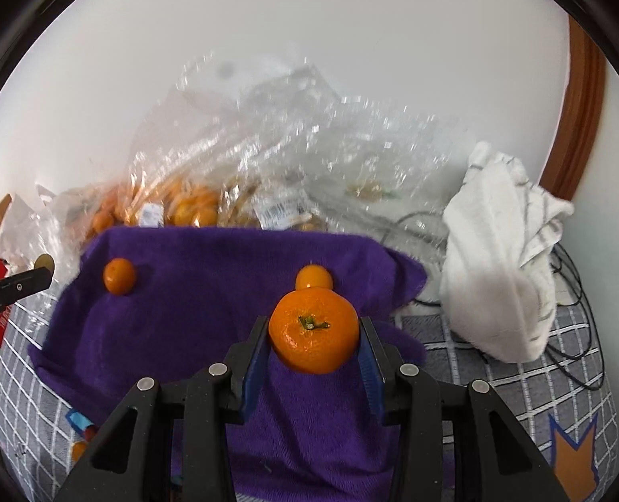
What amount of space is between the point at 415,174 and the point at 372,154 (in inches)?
2.22

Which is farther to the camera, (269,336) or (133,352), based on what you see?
(133,352)

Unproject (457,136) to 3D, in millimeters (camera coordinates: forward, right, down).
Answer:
(280, 211, -168)

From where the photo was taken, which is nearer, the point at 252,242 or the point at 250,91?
the point at 252,242

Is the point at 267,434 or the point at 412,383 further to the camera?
the point at 267,434

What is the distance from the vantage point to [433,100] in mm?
253

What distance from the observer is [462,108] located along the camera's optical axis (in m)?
0.250

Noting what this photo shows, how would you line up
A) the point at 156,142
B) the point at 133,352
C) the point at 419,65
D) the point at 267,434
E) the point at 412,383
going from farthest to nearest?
the point at 156,142
the point at 419,65
the point at 133,352
the point at 267,434
the point at 412,383

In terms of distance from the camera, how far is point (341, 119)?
23.8cm

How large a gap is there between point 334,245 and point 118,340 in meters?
0.231

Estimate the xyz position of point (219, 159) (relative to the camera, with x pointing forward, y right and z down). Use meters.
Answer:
(0.283, -0.113, -0.117)

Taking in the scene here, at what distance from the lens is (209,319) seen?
196mm

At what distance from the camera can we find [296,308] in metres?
0.104

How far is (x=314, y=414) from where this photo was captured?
0.143 m

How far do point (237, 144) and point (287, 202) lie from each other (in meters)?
0.110

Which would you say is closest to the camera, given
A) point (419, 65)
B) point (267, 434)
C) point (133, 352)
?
point (267, 434)

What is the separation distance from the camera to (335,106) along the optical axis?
0.229 m

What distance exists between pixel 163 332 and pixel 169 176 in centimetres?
21.2

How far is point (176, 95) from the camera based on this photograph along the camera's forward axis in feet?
0.814

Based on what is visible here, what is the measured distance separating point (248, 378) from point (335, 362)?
0.125 ft

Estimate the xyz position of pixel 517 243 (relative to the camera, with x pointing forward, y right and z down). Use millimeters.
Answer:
(141, 162, -8)

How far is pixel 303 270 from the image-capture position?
200 millimetres

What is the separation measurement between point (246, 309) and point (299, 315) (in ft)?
0.377
